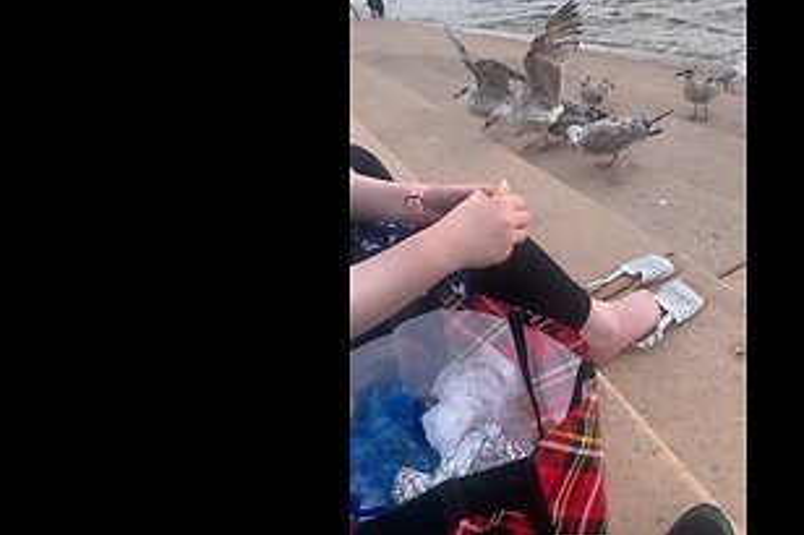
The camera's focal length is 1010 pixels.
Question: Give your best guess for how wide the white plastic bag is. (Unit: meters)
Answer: about 0.15 m

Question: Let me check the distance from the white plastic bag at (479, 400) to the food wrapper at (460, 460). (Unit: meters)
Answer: about 0.11 m

